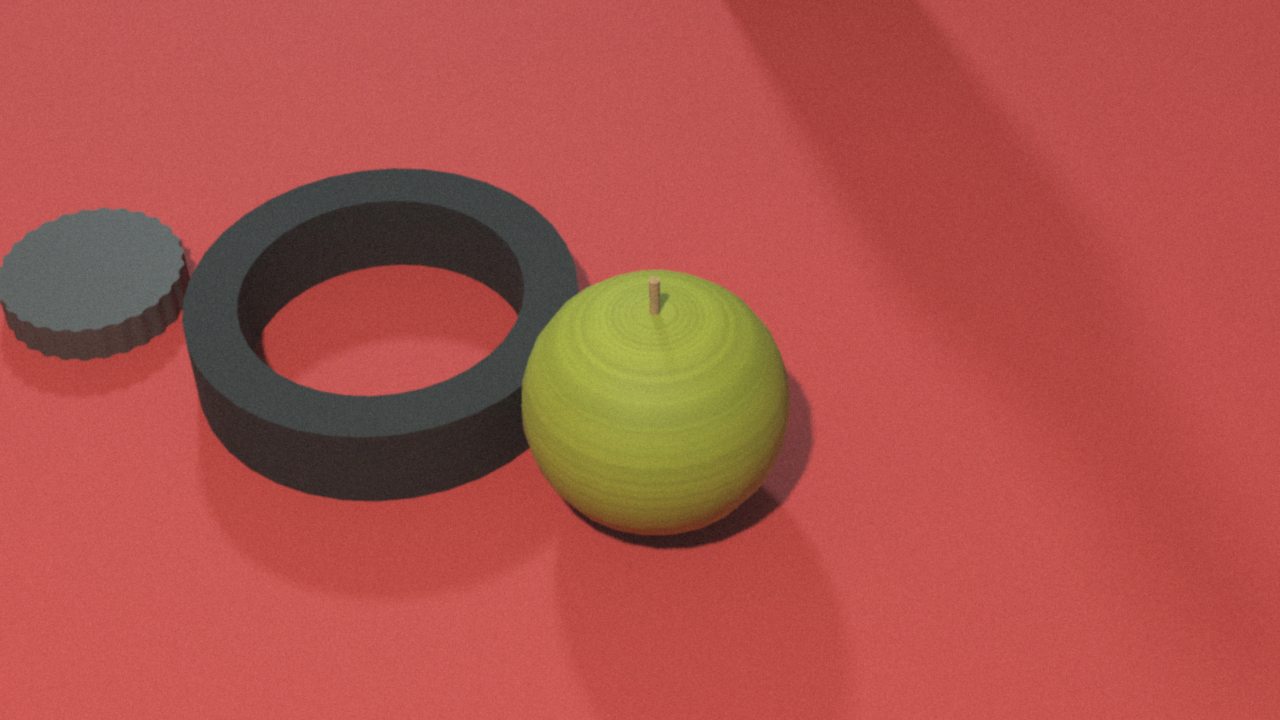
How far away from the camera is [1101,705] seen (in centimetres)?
47.0

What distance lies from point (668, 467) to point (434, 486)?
0.076 metres

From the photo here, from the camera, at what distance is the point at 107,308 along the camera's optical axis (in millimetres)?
553

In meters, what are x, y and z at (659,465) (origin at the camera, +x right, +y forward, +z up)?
(0.005, 0.469, -0.024)

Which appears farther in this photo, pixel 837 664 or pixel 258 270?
pixel 258 270

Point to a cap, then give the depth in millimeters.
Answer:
(93, 283), 561 millimeters

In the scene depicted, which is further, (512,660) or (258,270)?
(258,270)

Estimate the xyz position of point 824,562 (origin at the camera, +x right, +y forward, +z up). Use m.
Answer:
(0.046, 0.501, -0.050)

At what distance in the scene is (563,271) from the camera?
0.543m

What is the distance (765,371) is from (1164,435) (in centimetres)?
12.0

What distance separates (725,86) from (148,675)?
0.881ft

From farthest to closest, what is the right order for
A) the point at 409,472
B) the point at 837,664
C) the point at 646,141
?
the point at 646,141 > the point at 409,472 > the point at 837,664

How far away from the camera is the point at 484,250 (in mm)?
564

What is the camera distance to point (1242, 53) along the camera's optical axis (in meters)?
0.648

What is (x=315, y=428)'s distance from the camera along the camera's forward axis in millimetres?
502

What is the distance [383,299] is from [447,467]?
0.076 metres

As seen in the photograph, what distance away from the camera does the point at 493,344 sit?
55.7cm

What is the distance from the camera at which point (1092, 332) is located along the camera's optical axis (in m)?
0.558
